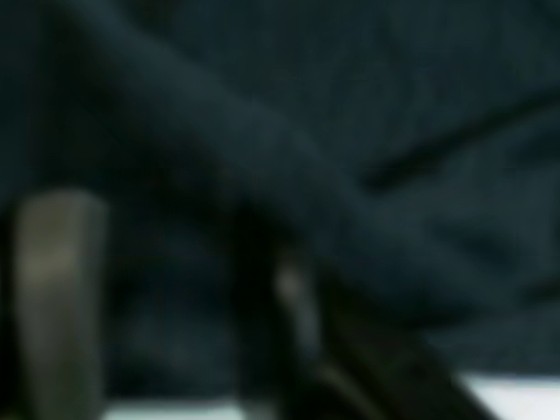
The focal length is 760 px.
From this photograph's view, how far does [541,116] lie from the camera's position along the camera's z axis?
0.523 feet

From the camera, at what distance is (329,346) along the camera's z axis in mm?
84

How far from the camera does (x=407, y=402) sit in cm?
7.4

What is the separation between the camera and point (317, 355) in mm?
84
